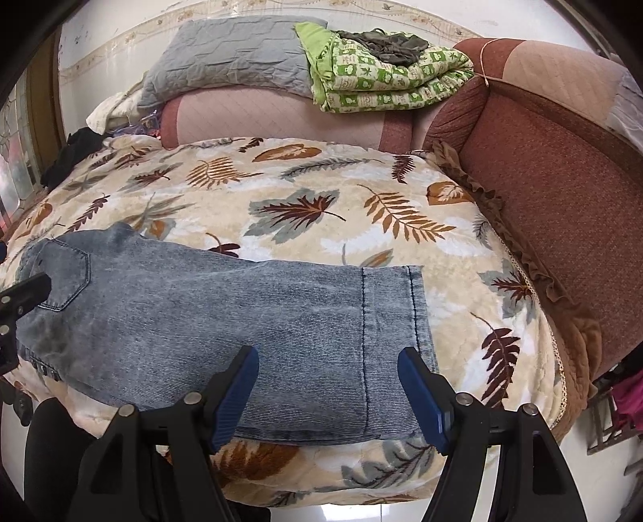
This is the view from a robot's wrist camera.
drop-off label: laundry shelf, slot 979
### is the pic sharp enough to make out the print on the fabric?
Yes, it's in good focus and the leaf print is clear.

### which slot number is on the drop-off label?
slot 979

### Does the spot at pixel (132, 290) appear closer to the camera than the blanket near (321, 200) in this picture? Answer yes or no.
Yes.

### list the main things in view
folded jeans, leaf-print cover, sofa, pillow, folded cloths, gripper jaws

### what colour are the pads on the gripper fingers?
The finger pads are blue.

